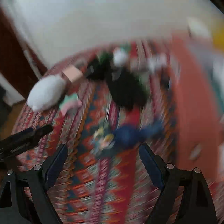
The depth offset of the spot at pixel (77, 121) relative to the blue toy at (128, 134) is 4 in.
The spot at pixel (70, 78) is at a depth of 15 in.
The depth of the spot at pixel (69, 145) is 10 in.
Comparing the spot at pixel (72, 33) and the spot at pixel (158, 126), the smaller distance from the camera belongs to the spot at pixel (158, 126).
In the real scene, the blue toy at (128, 134) and the spot at pixel (70, 78) are separated by 12 in, point to point.
The scene depth at the spot at pixel (61, 61) is 26 in.
